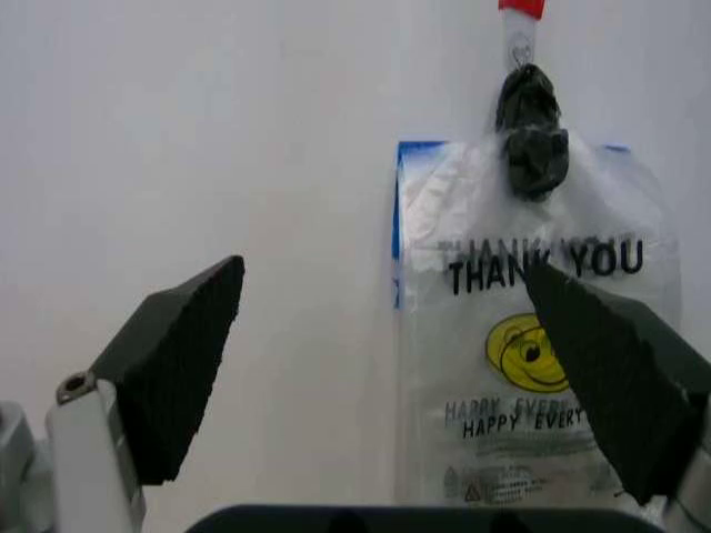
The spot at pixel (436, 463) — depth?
42.2 cm

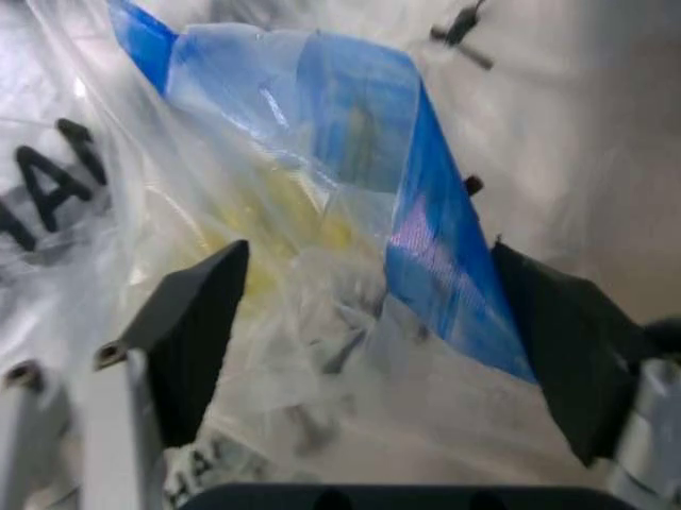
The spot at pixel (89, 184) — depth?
17.2 cm

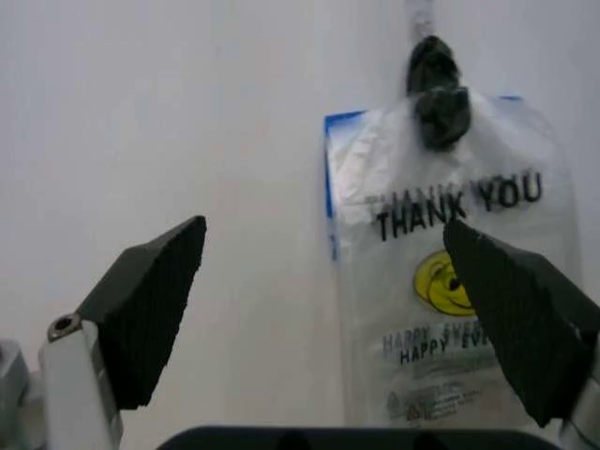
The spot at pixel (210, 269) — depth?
42.5 cm

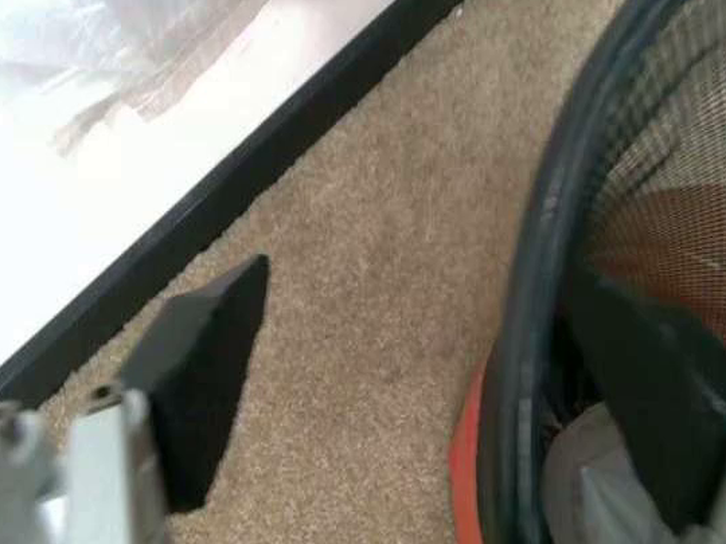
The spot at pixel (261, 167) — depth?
34.8 cm

